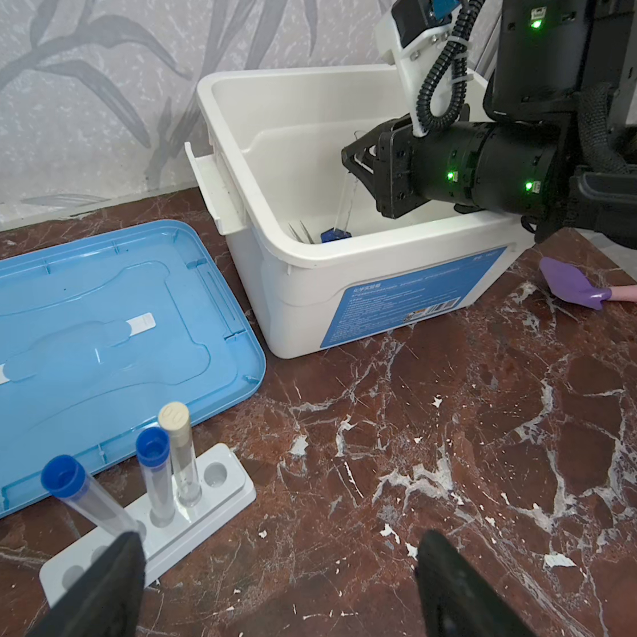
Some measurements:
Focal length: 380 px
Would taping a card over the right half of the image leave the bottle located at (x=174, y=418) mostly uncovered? yes
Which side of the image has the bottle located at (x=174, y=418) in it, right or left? left
